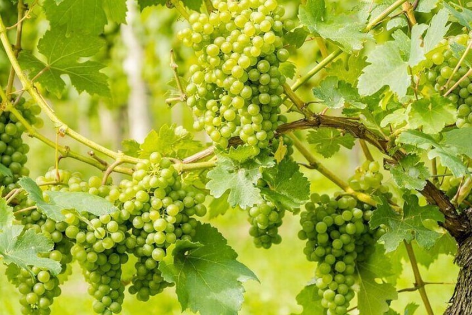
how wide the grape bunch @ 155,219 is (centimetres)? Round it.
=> 9 cm
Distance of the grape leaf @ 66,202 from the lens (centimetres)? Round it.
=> 107 cm
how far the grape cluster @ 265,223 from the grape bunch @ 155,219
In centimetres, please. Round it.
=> 17 cm
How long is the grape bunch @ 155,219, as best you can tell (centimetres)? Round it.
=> 17 cm
